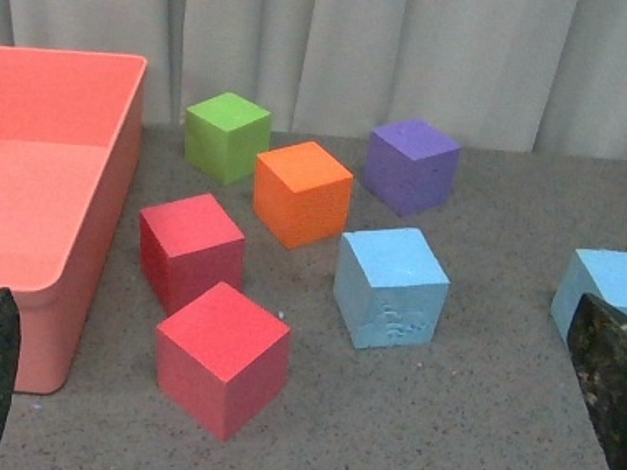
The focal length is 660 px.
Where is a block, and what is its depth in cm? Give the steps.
Pixel: (223, 345)
Opposite edges: (176, 401), (266, 311)
Size in pixels = sqrt((266 - 176)^2 + (401 - 311)^2) = 127 px
True size: about 8.0 cm
Depth = focal length * true size / size in pixels = 660 * 8.0 / 127 = 41.6 cm
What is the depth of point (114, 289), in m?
0.509
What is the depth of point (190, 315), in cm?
40.8
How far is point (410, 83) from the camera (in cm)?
70.4
